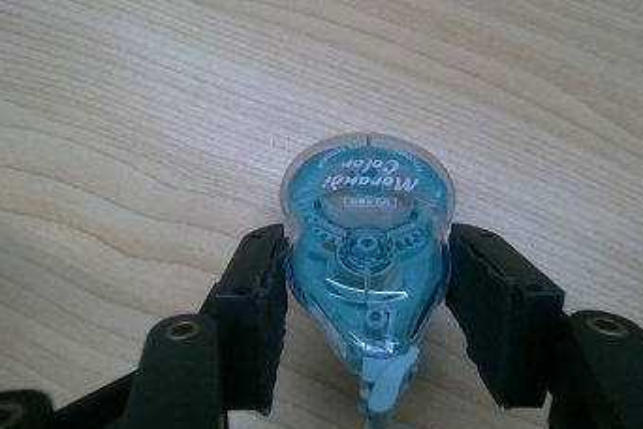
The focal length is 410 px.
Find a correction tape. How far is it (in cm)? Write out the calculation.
Location: (367, 192)
Edges: (290, 284), (446, 284)
Apparent size = 446 - 290 = 156 px
Real size ≈ 3.4 cm
Depth = focal length × real size / apparent size = 410 × 3.4 / 156 = 8.9 cm
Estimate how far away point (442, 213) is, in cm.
9.4
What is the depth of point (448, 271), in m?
0.092
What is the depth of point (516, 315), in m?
0.071
